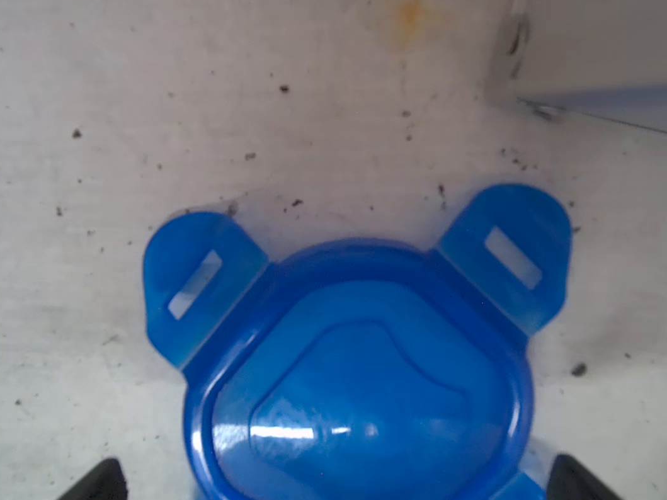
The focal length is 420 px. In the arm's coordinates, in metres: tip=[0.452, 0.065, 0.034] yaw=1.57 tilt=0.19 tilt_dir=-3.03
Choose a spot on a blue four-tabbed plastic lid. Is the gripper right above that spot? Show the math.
Blue four-tabbed plastic lid: at (351, 354)
Spot straight below the gripper: (337, 423)
Offset right in the image ≈ 0.003 m
Offset up in the image ≈ 0.019 m
Image right, in the arm's axes = (cos(yaw), sin(yaw)) = (cos(1.57), sin(1.57)) = (0.001, 1.000)
Image up, in the arm's axes = (-sin(yaw), cos(yaw)) = (-1.000, 0.001)
Move = offset right * image right + offset up * image up = 0.003 * (0.001, 1.000) + 0.019 * (-1.000, 0.001) = (-0.019, 0.003) m
Goal = tip + move = (0.452, 0.065) + (-0.019, 0.003) = (0.433, 0.068) m
Length of the move = sqrt((-0.019)^2 + 0.003^2) = 0.019 m
Lined up (within 0.02 m)? 0.019 < 0.02, so yes
